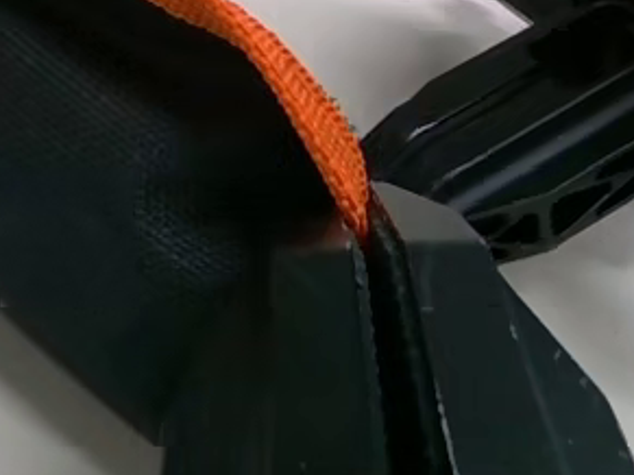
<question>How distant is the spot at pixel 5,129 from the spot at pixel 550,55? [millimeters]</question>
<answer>Looks like 93 millimeters.</answer>
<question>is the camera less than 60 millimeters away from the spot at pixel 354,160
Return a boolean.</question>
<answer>False</answer>
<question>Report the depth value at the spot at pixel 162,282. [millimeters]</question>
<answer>About 100 millimeters.</answer>
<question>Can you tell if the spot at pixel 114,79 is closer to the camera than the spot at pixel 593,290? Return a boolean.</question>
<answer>True</answer>
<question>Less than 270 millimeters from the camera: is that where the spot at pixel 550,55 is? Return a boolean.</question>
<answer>True</answer>
